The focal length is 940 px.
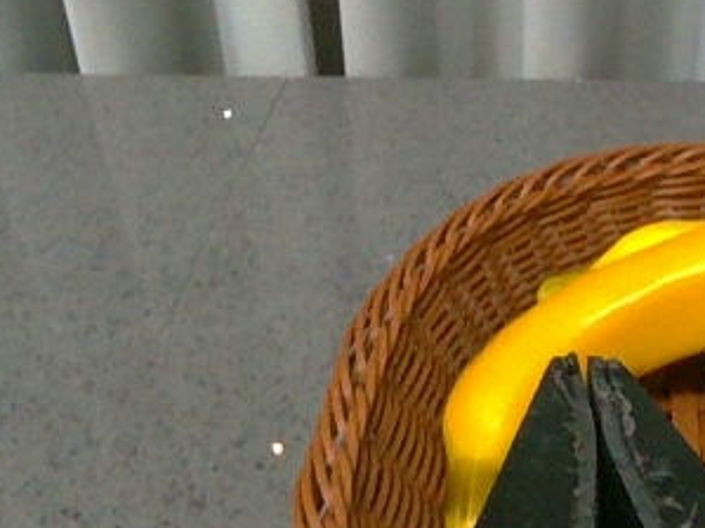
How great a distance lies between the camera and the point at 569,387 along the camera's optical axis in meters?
0.090

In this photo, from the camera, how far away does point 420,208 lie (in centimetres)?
47.7

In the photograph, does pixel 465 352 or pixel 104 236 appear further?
pixel 104 236

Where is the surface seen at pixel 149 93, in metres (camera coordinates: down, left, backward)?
(-0.109, 0.127, -0.609)

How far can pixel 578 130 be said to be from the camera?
1.753 ft

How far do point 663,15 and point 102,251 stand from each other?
0.370 metres

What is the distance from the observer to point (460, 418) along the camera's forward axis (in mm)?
304

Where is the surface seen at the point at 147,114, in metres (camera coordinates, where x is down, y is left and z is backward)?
(-0.092, 0.123, -0.585)

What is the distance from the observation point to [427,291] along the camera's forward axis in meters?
0.334

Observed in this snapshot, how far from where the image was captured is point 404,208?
0.479 m

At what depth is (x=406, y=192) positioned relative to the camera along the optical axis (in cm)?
49.1

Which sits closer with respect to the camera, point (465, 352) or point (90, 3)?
point (465, 352)

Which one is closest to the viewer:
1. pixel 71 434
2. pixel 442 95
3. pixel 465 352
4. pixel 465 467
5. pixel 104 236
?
pixel 465 467

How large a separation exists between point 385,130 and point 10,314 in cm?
22.6

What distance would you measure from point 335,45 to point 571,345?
1.155ft

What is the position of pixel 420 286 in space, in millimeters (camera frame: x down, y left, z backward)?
(7, -24, -330)

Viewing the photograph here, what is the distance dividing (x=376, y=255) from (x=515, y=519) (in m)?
0.376

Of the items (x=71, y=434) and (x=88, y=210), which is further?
(x=88, y=210)

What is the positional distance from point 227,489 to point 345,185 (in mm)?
202

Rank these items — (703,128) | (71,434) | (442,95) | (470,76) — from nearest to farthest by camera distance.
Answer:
(71,434), (703,128), (442,95), (470,76)

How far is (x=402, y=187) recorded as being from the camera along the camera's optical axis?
496 mm

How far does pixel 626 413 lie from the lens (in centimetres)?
8.6
